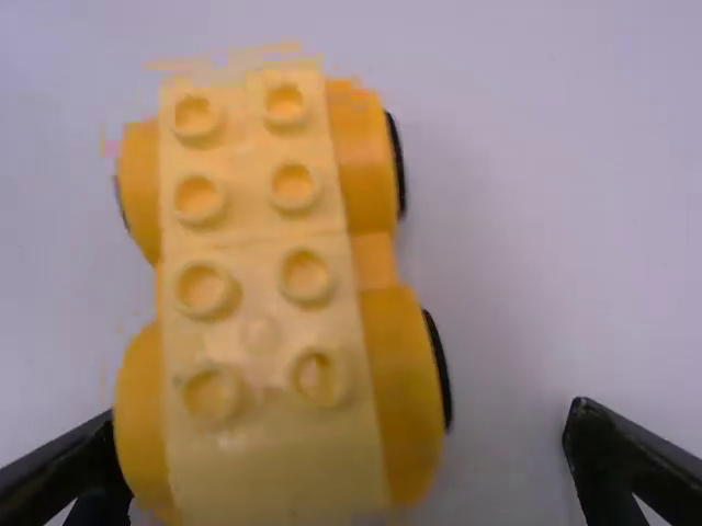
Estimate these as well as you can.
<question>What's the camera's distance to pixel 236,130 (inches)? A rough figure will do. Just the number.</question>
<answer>3</answer>
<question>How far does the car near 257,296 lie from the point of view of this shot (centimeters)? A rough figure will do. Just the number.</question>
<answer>7</answer>
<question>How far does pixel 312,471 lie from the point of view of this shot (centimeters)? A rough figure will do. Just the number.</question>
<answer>6</answer>
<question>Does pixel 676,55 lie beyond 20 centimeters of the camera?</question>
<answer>Nope.</answer>
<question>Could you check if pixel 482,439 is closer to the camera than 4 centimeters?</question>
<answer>Nope.</answer>
